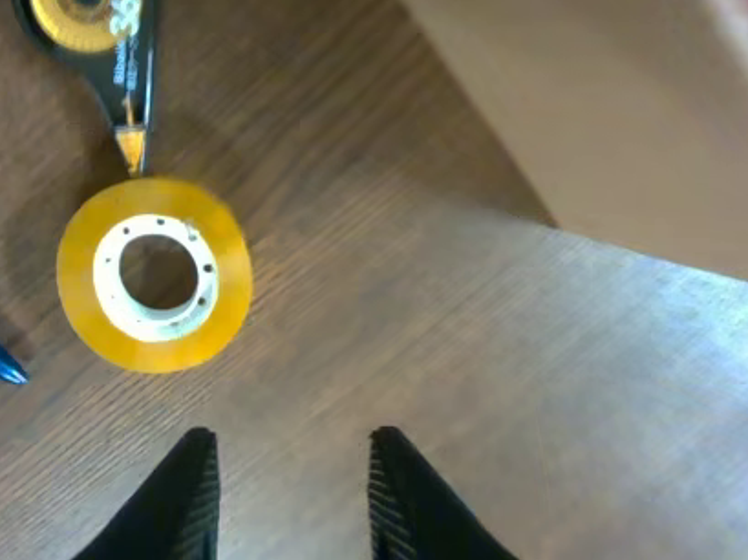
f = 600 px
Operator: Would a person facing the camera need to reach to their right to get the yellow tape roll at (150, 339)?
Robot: yes
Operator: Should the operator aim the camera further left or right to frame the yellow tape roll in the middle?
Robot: left
